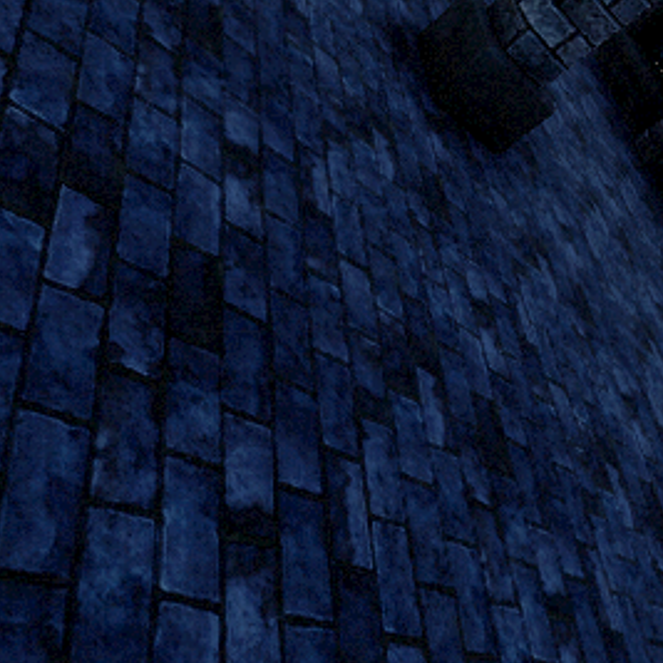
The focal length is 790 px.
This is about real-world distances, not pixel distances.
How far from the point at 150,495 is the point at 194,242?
0.92 meters

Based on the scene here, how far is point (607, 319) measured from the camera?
532 cm

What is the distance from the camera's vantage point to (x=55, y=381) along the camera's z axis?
6.45ft

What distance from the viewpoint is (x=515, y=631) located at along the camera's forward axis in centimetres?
274

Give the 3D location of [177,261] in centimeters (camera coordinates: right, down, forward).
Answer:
(-46, -22, 249)

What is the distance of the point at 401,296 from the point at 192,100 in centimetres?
114

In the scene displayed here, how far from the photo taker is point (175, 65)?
305cm

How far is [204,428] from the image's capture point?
7.27 ft

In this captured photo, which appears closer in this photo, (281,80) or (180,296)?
(180,296)

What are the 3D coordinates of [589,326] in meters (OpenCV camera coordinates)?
(1.68, -0.04, 4.98)

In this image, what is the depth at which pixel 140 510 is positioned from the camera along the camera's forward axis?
6.37ft

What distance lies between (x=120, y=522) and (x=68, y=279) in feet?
2.18

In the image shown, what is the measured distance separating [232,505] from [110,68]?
5.10ft

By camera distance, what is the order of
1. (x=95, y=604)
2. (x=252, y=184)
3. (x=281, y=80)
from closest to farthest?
(x=95, y=604)
(x=252, y=184)
(x=281, y=80)

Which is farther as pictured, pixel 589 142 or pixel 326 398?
pixel 589 142

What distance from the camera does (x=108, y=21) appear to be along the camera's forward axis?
2887mm

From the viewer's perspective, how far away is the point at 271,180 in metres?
3.12

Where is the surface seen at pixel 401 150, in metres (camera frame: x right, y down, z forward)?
(0.39, -0.97, 4.21)

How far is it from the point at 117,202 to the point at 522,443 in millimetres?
2031

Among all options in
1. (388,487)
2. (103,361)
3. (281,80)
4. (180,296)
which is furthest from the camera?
(281,80)

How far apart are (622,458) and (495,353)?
1106 mm

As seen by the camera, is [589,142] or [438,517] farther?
[589,142]

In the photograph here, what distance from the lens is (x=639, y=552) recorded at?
3787 millimetres
